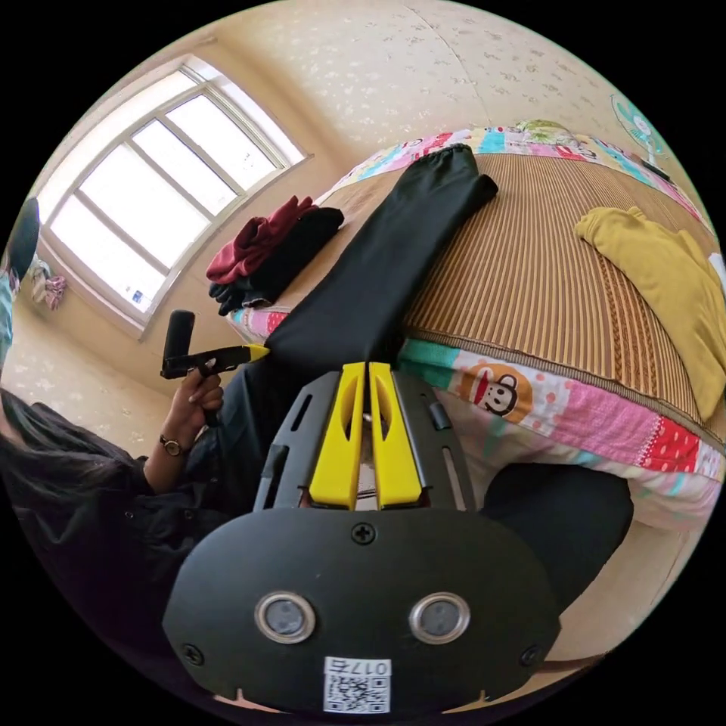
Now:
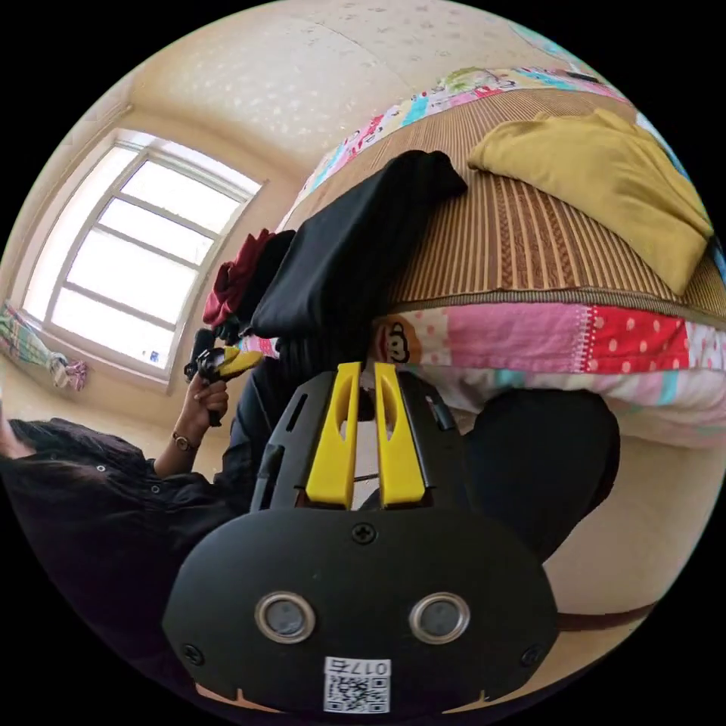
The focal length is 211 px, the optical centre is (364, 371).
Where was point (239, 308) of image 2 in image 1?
[255, 272]
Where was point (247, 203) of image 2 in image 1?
[284, 170]
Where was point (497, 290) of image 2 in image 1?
[612, 380]
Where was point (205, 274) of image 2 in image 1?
[218, 226]
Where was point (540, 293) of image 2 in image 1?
[637, 394]
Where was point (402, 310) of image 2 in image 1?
[518, 362]
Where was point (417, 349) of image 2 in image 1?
[520, 411]
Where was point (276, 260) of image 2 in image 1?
[313, 235]
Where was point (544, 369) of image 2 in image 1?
[618, 459]
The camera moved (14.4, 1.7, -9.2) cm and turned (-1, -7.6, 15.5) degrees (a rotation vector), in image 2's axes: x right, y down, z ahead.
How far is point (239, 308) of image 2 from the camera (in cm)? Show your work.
Same point in image 1: (255, 272)
Lens distortion: too large to triangulate
Depth ≈ 72.2 cm
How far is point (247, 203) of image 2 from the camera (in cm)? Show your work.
Same point in image 1: (284, 170)
Lens distortion: too large to triangulate
Depth ≈ 154.6 cm
